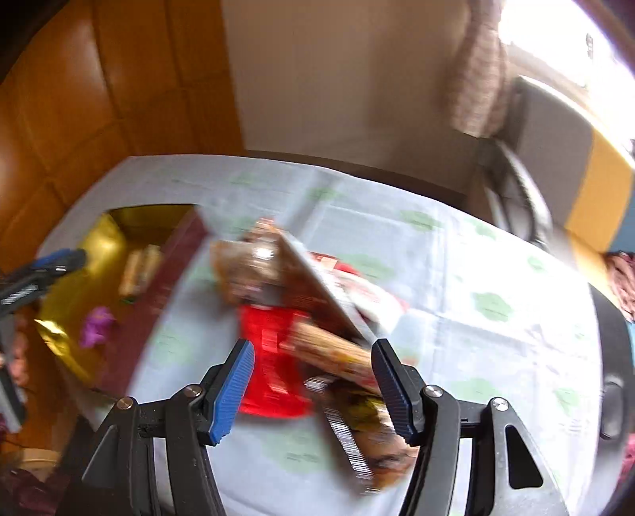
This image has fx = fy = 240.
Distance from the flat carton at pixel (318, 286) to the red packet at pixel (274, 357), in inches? About 3.1 in apart.
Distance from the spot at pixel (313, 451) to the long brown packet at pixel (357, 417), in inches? About 2.0 in apart.
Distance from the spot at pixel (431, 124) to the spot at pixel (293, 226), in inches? About 42.0 in apart.
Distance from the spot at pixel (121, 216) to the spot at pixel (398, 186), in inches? About 50.5 in apart.
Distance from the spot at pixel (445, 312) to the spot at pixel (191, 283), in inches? About 11.9 in apart.
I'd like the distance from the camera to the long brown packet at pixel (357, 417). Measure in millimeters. That's 168 mm.
